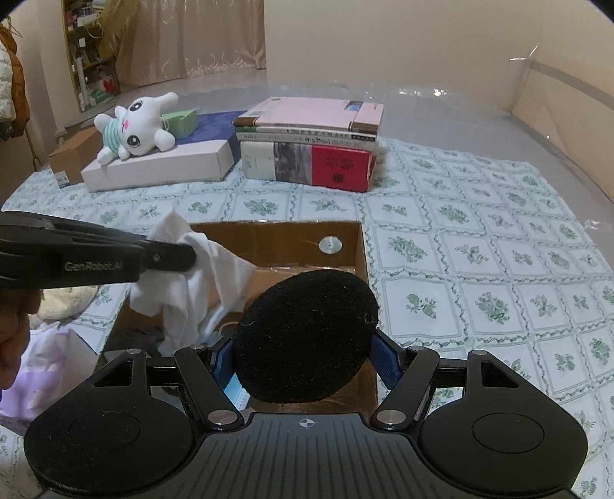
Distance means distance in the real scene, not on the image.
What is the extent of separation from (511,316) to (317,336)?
28.6cm

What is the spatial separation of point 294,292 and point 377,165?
450 millimetres

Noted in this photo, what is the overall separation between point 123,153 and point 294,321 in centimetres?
54.3

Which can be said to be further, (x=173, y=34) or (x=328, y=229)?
(x=173, y=34)

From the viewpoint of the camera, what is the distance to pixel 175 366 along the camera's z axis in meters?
0.08

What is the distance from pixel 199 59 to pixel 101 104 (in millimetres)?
754

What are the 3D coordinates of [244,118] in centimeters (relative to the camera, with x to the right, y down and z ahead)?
(-10.2, -24.7, 43.1)

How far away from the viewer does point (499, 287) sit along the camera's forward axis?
1.005 ft

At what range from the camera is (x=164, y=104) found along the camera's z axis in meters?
0.44

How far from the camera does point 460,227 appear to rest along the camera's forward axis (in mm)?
381

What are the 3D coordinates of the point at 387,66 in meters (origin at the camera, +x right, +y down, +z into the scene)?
(0.355, -0.861, 0.997)

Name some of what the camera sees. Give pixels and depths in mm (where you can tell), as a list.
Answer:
- blue face mask [234, 391]
- white plush rabbit [134, 130]: 424 mm
- flat white box [161, 168]: 462 mm
- lilac bag [42, 368]

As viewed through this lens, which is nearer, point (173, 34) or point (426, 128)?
point (426, 128)

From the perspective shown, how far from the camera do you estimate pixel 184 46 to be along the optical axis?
4.781 ft

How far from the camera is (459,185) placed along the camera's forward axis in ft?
1.53

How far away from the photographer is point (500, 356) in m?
0.24

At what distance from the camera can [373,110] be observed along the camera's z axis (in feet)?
1.45

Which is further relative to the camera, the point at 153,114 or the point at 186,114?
the point at 186,114
